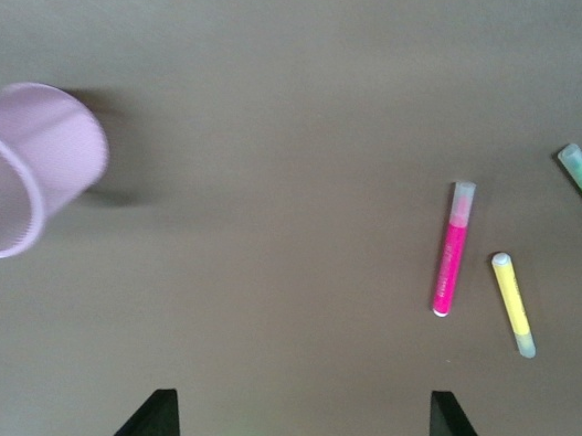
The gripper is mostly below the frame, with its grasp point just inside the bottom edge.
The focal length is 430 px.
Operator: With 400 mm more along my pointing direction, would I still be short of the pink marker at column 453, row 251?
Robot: Nope
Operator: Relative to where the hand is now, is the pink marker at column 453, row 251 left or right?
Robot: right
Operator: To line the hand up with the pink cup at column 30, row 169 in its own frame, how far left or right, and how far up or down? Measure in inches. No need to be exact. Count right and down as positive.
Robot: [-6, -4]
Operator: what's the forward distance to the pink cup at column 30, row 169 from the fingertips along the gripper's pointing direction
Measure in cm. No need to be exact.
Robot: 8
